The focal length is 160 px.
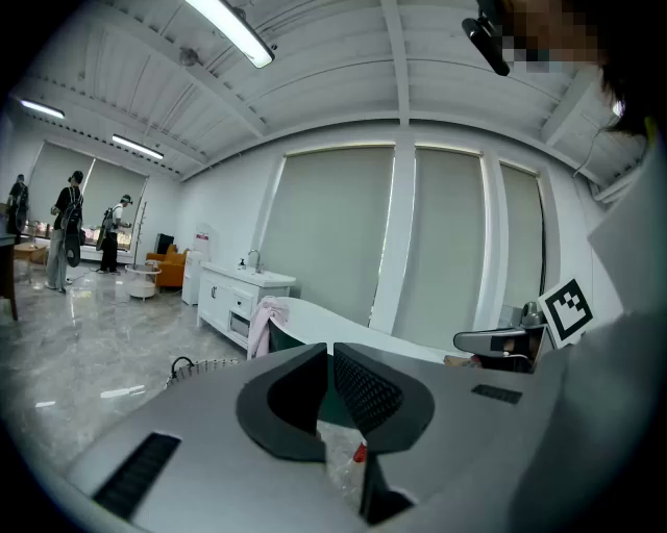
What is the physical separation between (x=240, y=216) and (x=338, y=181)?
57.86 inches

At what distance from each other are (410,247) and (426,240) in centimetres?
17.4

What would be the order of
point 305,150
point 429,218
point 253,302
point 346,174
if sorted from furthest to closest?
1. point 305,150
2. point 346,174
3. point 429,218
4. point 253,302

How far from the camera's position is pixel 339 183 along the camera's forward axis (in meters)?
1.72

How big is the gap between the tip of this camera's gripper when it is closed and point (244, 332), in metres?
1.47

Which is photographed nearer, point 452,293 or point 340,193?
point 452,293

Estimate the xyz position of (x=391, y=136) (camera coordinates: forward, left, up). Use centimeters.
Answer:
(142.0, -69.6, 147.7)

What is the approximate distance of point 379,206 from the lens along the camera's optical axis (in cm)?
153.1

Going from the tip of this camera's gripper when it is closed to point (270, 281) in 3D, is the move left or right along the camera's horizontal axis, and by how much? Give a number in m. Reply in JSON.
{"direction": "left", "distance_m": 0.495}

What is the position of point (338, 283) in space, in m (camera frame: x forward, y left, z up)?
(1.625, -0.086, -0.178)

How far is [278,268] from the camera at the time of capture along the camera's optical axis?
1.91 metres

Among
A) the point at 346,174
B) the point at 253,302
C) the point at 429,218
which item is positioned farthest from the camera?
the point at 346,174

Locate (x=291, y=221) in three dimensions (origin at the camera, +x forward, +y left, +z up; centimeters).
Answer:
(190.0, 48.3, 57.1)

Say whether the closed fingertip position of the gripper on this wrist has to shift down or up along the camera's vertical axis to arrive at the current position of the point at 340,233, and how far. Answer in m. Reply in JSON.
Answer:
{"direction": "up", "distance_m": 0.408}

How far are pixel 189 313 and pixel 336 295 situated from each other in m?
2.08

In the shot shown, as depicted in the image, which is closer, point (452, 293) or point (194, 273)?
point (452, 293)

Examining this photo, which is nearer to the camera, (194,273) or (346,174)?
(346,174)

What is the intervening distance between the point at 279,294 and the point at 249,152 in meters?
2.56

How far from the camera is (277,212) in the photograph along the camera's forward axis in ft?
6.55

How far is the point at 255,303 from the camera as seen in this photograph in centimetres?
118.1

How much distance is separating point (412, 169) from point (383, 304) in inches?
53.65

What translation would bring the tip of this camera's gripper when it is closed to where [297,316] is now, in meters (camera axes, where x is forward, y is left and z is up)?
(1.315, 0.312, -0.421)

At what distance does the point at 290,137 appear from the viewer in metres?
1.90

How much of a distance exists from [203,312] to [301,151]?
8.001 ft

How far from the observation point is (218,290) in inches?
54.20

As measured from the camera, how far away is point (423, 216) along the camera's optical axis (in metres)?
1.38

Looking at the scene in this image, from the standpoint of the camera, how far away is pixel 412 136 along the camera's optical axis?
132.8cm
